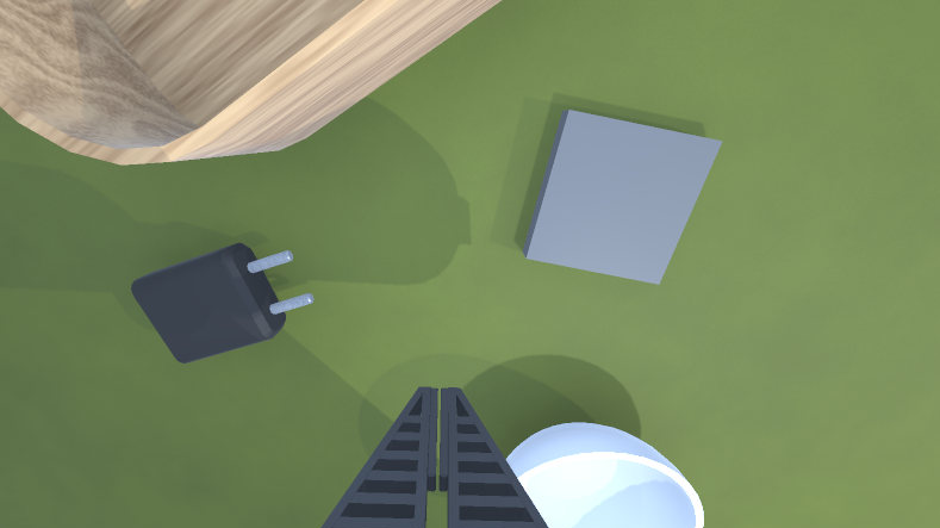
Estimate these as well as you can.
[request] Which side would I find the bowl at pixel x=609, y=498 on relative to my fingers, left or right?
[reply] right
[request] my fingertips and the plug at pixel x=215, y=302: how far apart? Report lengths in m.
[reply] 0.095 m
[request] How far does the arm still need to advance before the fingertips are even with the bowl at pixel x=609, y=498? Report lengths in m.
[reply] 0.016 m
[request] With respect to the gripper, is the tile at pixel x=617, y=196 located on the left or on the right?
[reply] right
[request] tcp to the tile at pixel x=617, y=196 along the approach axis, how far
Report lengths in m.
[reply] 0.052 m
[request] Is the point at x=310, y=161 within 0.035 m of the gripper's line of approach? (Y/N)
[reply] N
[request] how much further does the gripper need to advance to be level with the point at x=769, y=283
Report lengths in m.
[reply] 0.050 m
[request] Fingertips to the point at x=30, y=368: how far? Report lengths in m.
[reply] 0.213 m
